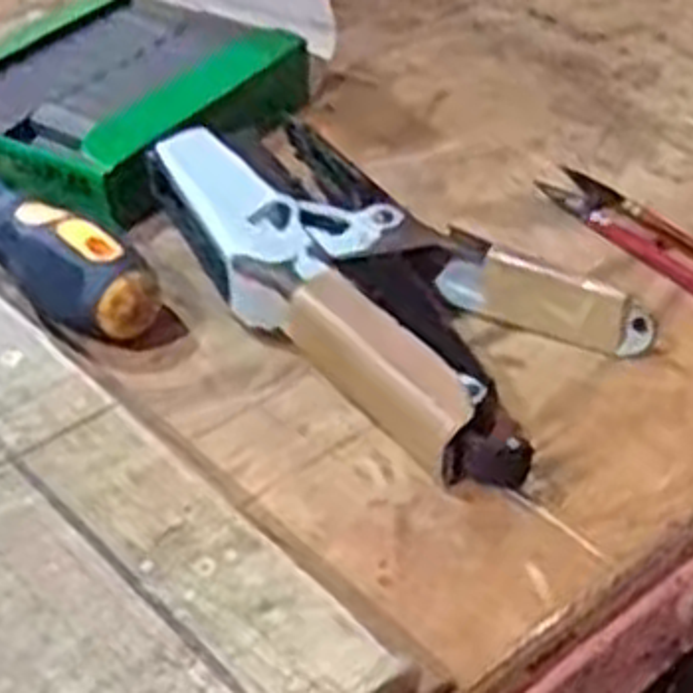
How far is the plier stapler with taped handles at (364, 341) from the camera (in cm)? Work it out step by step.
Edge pixels: (146, 155), (644, 351)
Real size ≈ 18.0 cm
Size in pixels = √((644 − 146)² + (351 − 155)²) = 535 px
Focal length ≈ 1320 px
Distance = focal length × real size ÷ size in pixels = 1320 × 18.0 ÷ 535 = 44.4 cm
